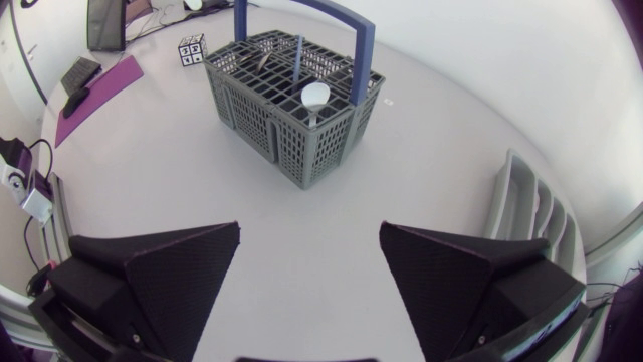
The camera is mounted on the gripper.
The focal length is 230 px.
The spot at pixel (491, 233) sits 0.232 m from the camera.
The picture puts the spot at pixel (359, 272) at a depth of 0.249 m.
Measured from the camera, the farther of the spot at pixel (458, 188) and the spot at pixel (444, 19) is the spot at pixel (444, 19).
